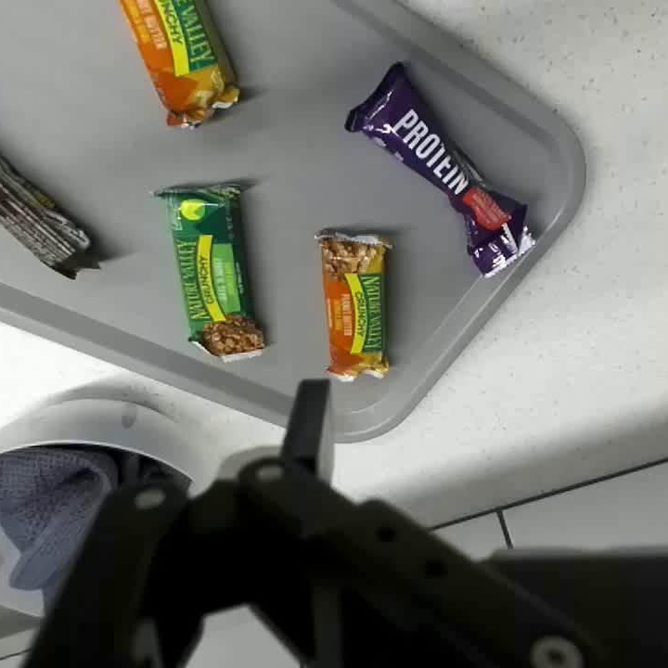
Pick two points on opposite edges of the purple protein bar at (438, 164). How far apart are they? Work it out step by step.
Actual size ≈ 14.0 cm
Edges: (372, 94), (522, 253)
Size in the image = sqrt((522 - 372)^2 + (253 - 94)^2) = 219 px
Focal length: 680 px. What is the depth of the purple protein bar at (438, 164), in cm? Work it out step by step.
Depth = focal length * actual size / size in the image = 680 * 14.0 / 219 = 43.5 cm
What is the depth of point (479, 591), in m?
0.079
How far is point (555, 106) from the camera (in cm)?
43.2
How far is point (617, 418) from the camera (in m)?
0.601
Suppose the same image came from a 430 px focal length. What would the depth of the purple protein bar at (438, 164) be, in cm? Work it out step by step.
Depth = focal length * actual size / size in the image = 430 * 14.0 / 219 = 27.5 cm
